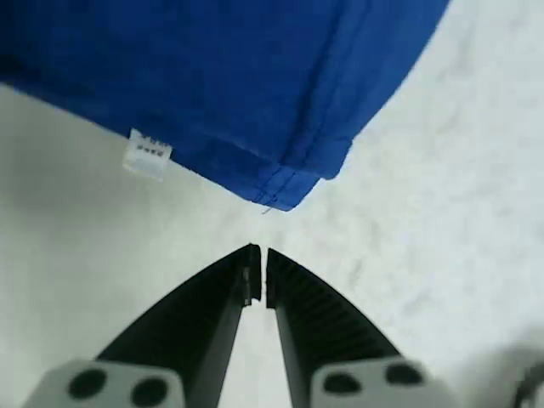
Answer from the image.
<question>farther from camera: the spot at (190, 377) or the small white tag near (146, 152)?</question>
<answer>the small white tag near (146, 152)</answer>
<question>Now determine: the blue shirt near (212, 76) or the spot at (221, 214), which is farther from the camera?</question>
<answer>the spot at (221, 214)</answer>
<question>Tell me the distance between the small white tag near (146, 152) and the spot at (70, 325). Use meters. Round it.</question>
<answer>around 0.11 metres</answer>
